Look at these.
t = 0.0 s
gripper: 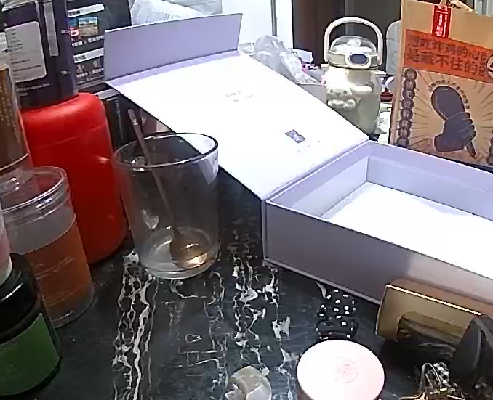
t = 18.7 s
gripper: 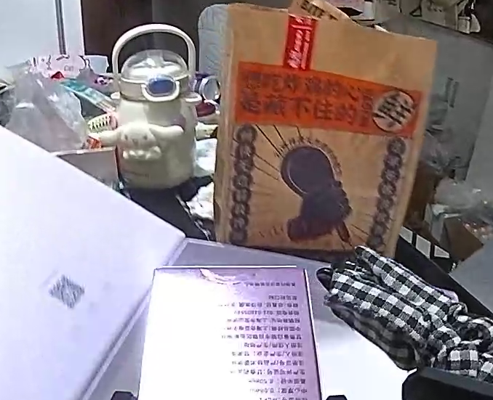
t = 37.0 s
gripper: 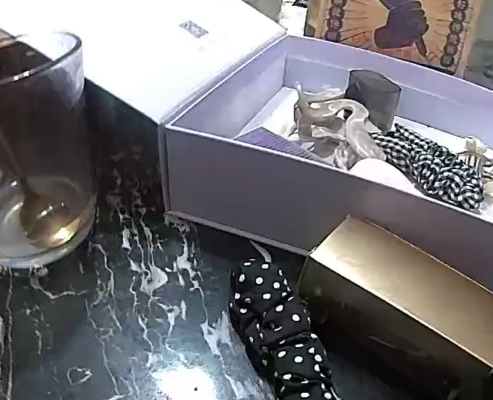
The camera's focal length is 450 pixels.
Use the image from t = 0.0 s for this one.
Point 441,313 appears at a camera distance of 265mm.
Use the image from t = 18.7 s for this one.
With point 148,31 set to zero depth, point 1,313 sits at -245mm.
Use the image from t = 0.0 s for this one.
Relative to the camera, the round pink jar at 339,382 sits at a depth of 222mm.
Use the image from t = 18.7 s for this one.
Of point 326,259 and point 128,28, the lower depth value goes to point 326,259.
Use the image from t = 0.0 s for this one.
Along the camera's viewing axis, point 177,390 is 266mm out.
